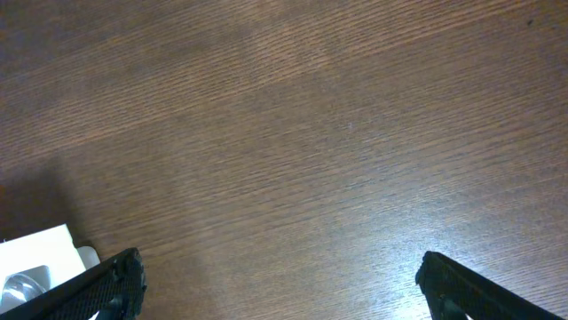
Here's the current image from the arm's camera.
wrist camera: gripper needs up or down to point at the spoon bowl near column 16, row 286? down
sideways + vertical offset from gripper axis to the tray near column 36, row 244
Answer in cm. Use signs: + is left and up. [14.5, -4.5]
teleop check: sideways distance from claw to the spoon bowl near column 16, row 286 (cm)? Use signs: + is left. 18.7
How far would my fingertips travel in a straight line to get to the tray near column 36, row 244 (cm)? 16.3
